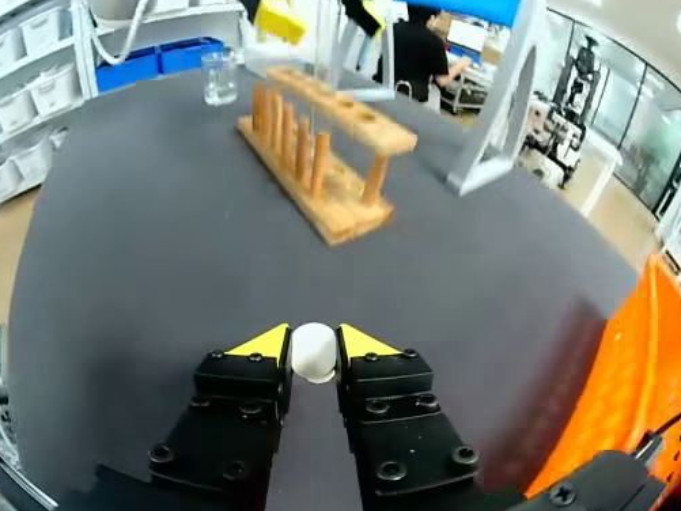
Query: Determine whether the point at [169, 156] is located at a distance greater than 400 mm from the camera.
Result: no
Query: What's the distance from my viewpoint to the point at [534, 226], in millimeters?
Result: 295
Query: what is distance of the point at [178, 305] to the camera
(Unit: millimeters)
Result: 175
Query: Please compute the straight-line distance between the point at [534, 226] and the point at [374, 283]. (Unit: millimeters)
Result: 236
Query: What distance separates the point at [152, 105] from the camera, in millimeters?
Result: 394
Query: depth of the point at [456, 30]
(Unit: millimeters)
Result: 1625
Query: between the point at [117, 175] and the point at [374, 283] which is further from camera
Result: point at [117, 175]
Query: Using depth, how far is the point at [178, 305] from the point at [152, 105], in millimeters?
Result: 446
